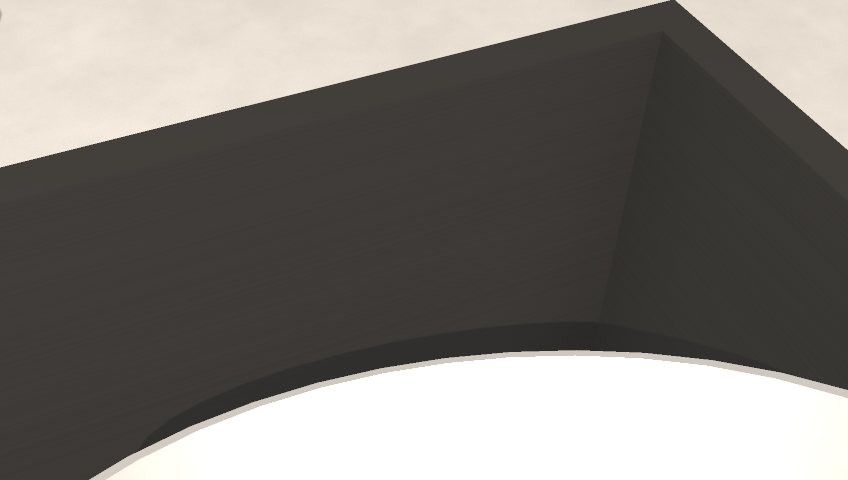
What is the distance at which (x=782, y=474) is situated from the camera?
0.601 feet

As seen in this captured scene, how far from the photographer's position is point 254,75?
0.511 m

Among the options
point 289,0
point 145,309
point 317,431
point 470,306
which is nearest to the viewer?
point 317,431

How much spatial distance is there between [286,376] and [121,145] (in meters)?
0.087

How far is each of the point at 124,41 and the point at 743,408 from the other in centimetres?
42.7

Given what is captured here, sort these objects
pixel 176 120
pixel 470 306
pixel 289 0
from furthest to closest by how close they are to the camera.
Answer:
pixel 289 0 > pixel 176 120 > pixel 470 306

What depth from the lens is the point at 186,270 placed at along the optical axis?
22.7cm

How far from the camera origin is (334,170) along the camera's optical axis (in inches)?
8.91

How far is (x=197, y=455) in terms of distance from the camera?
19.0 cm

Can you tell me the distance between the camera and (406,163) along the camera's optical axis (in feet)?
0.769

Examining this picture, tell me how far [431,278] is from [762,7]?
1.246 ft

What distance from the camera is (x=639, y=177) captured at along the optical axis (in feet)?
0.886

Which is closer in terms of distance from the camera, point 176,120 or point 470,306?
point 470,306

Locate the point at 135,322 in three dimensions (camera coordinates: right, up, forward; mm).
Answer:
(-67, -19, 232)

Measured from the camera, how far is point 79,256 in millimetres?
212

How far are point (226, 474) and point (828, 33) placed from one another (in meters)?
0.467

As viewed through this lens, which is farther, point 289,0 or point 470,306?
point 289,0

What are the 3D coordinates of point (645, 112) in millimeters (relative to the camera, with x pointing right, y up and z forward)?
(57, 33, 258)

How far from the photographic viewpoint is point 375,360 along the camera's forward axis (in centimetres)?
28.1

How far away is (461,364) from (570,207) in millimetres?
78

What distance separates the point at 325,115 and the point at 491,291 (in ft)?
0.289

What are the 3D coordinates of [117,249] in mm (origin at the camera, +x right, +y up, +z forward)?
(-66, -2, 215)
